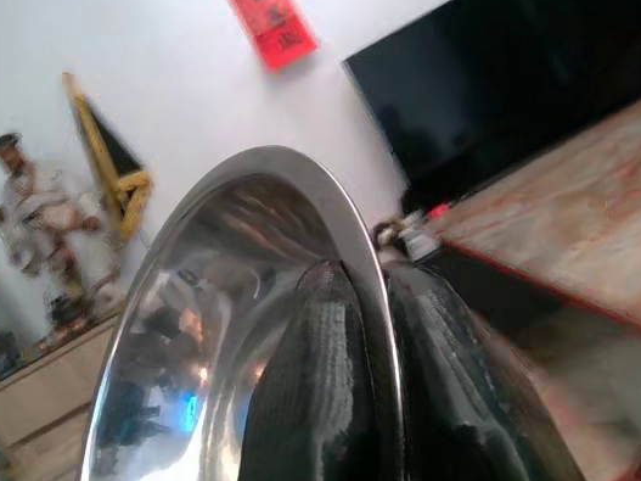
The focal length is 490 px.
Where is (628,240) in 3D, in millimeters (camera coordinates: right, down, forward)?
(344, 0, 553)

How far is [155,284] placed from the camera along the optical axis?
0.194 metres

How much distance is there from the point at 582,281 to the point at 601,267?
2.9 centimetres

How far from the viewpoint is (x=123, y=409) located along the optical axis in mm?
187

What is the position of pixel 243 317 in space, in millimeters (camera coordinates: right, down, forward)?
(-29, 29, 184)

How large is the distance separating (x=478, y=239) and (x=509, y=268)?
18.8 centimetres

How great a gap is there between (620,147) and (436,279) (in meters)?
1.012

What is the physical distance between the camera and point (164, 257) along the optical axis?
7.56 inches

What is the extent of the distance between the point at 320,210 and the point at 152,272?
11.2cm

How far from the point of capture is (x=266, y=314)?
17.7 cm

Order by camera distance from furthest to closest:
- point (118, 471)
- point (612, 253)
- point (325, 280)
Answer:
point (612, 253) > point (118, 471) > point (325, 280)

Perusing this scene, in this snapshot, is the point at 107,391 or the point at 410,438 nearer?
the point at 410,438

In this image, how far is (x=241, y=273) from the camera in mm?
182

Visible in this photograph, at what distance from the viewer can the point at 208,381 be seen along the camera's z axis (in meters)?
0.190

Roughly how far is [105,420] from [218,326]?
0.055m

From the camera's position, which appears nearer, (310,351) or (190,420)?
(310,351)

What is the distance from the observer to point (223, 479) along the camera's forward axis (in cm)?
17.9

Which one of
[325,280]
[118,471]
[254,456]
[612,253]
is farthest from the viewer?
[612,253]

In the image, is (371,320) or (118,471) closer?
(371,320)

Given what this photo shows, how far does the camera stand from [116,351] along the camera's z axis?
193 mm

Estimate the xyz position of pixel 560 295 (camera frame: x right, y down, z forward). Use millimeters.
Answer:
(267, 61, 550)

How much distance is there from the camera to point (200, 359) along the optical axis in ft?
0.628
